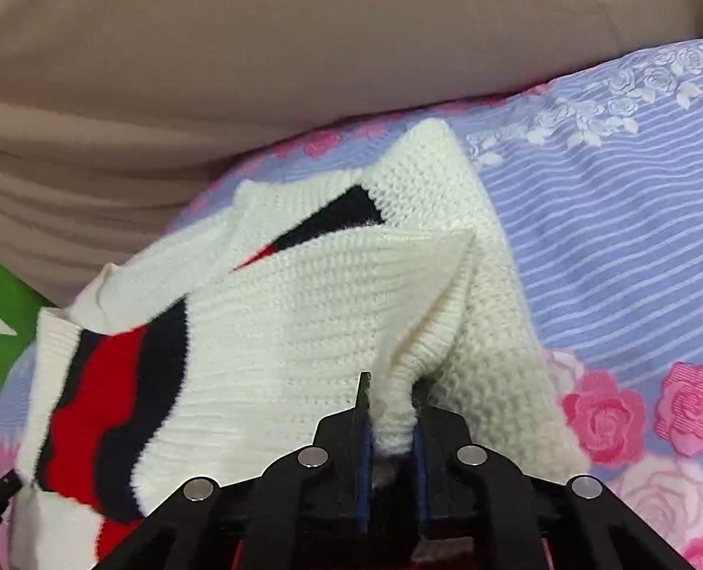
please estimate depth for pixel (206, 452)
Give it in meters.
=> 0.133 m
what depth is pixel (403, 450) at
Give it in meters.
=> 0.092 m
please estimate depth for the bedsheet at (660, 249)
Give it in meters.
=> 0.103 m
If you measured straight from the bunched sweater at (284, 321) to pixel (206, 452) with a ruler, what would you get (meters)?
=> 0.063 m
please estimate depth for pixel (652, 323)
Give it in meters.
=> 0.095 m
